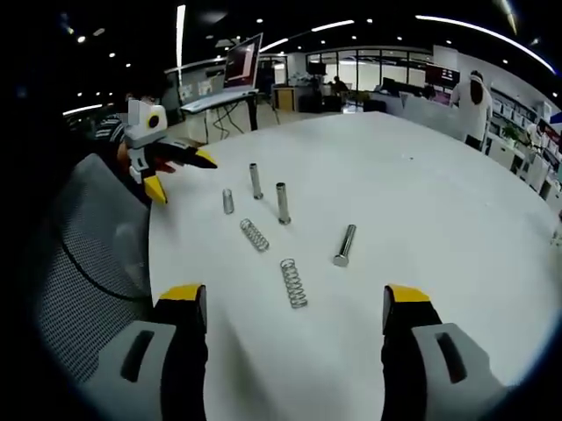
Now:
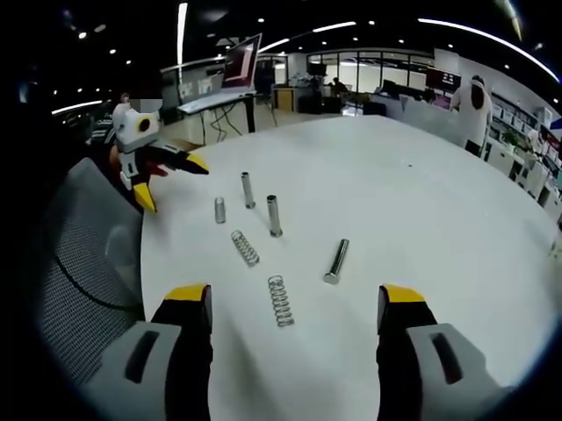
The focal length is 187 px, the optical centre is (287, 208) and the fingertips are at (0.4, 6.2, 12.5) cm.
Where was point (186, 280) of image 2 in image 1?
[194, 271]
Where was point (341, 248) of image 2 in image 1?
[348, 233]
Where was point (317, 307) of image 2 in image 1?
[328, 289]
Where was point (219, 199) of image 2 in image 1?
[226, 191]
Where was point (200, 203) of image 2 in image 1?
[208, 195]
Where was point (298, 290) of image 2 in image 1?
[310, 274]
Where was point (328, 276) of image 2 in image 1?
[338, 258]
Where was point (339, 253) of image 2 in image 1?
[346, 237]
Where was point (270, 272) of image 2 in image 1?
[281, 256]
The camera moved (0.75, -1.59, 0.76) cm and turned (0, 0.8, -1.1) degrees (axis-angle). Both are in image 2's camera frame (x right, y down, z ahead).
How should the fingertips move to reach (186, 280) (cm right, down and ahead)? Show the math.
In image 1: (194, 271)
Lens distortion: too large to triangulate
Depth ≈ 19.0 cm
Right of the camera ≈ -12.2 cm
Down from the camera ≈ 8.7 cm
Offset = (right, down, depth) - fingertips = (-12.2, 8.7, 19.0) - (0.4, 6.2, 12.5) = (-12.6, 2.5, 6.5) cm
Between the fingers? no
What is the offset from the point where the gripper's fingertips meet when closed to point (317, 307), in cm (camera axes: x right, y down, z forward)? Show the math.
In image 1: (328, 289)
Lens distortion: too large to triangulate
Depth ≈ 16.3 cm
Right of the camera ≈ 2.9 cm
Down from the camera ≈ 9.7 cm
Offset = (right, down, depth) - fingertips = (2.9, 9.7, 16.3) - (0.4, 6.2, 12.5) = (2.5, 3.5, 3.8) cm
Between the fingers? no
